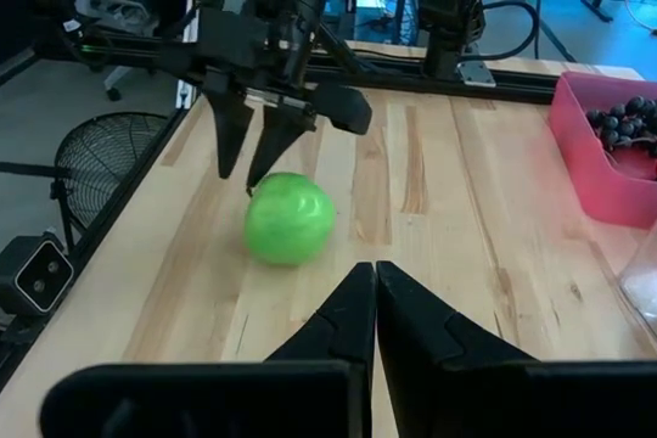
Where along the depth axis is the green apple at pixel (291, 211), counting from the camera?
roughly 12.7in
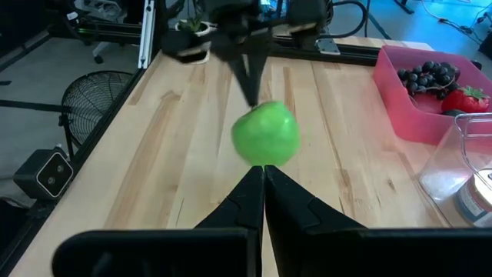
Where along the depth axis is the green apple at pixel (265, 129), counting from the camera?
roughly 10.9in
